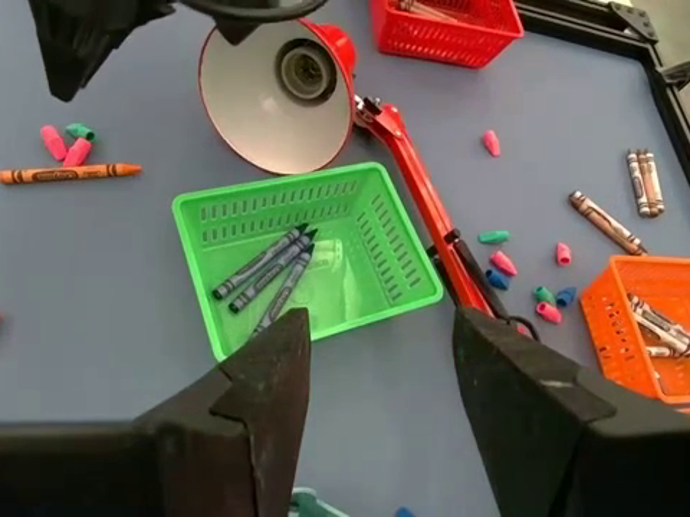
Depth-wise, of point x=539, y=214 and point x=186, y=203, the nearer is point x=186, y=203.
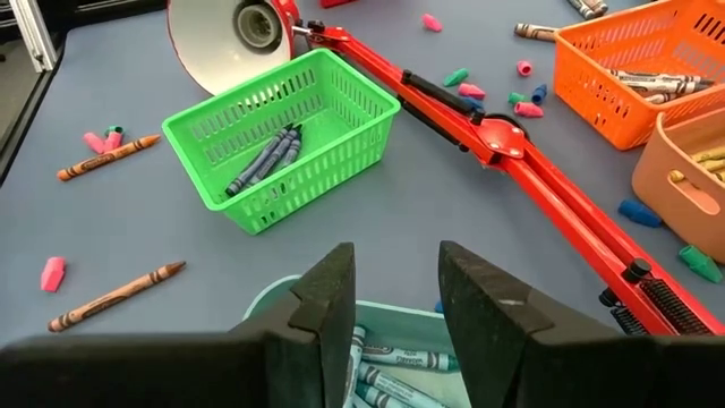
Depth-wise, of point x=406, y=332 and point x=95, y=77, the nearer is point x=406, y=332.
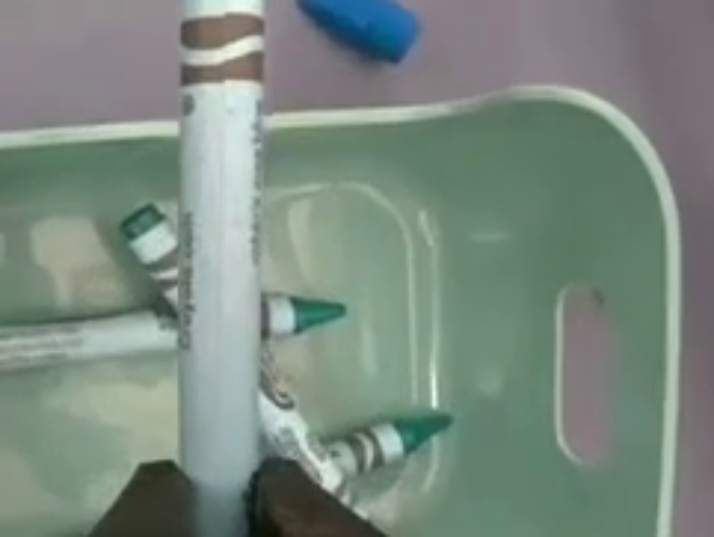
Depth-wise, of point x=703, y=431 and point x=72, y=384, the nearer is point x=72, y=384.
